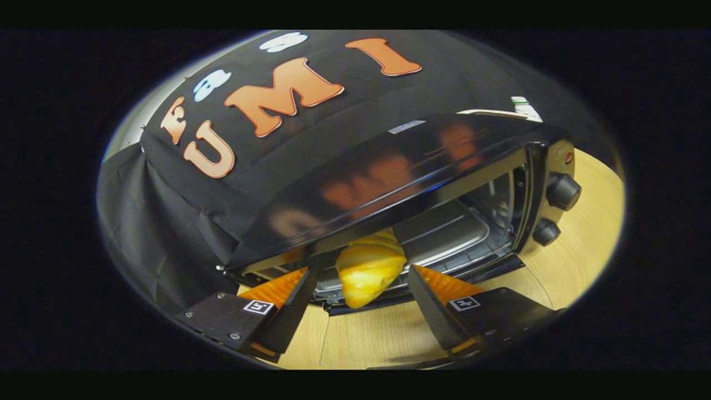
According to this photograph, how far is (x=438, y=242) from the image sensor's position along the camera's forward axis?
0.184 metres

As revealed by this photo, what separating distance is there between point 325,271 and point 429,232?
158 mm

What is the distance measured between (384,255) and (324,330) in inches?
8.03

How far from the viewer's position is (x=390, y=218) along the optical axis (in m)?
0.096

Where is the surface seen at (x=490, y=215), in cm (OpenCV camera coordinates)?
(14.1, 1.0, 16.0)

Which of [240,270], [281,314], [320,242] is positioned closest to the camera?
[281,314]

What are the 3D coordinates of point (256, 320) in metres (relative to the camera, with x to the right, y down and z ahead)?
(-0.047, 0.059, 0.056)

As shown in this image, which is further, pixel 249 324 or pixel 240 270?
pixel 240 270

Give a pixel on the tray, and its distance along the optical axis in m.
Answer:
(450, 234), 0.184 m

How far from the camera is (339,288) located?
0.210 meters

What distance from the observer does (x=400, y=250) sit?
0.180m

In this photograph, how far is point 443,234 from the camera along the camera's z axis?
18.9 cm

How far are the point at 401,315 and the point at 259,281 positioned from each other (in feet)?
0.617

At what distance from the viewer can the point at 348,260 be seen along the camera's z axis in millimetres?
173

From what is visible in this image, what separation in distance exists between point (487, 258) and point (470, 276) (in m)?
0.035

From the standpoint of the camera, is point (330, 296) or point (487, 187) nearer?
point (487, 187)

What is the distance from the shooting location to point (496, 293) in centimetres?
6.9

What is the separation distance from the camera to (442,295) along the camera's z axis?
86mm
